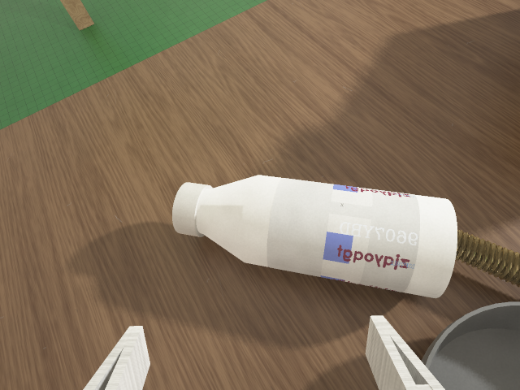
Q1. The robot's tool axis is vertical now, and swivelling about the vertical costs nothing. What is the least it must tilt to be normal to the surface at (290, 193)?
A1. 14 deg.

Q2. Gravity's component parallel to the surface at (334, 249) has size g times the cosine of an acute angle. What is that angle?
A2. 46 deg.

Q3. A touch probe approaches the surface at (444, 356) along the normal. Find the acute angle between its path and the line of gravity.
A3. 0 deg.

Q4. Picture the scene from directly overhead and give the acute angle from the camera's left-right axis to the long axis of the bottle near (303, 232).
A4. 13 deg.

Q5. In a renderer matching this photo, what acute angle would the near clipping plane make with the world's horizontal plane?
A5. 31 deg.

